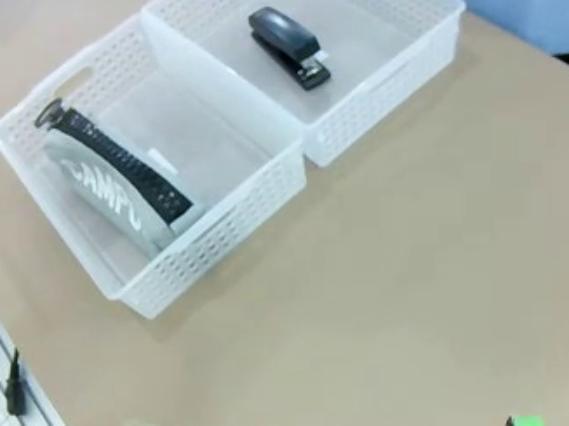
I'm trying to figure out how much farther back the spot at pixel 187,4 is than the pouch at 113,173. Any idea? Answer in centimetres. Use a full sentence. From the camera, the spot at pixel 187,4 is more distant than the pouch at 113,173 by 17.9 centimetres.
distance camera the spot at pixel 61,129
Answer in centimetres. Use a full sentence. The depth at the spot at pixel 61,129 is 58.0 centimetres.
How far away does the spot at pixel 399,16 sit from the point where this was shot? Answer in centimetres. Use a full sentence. Relative to the camera, the spot at pixel 399,16 sits at a depth of 66.3 centimetres.
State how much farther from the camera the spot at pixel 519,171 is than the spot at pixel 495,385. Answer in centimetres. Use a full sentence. Seen from the camera, the spot at pixel 519,171 lies further off than the spot at pixel 495,385 by about 9.6 centimetres.
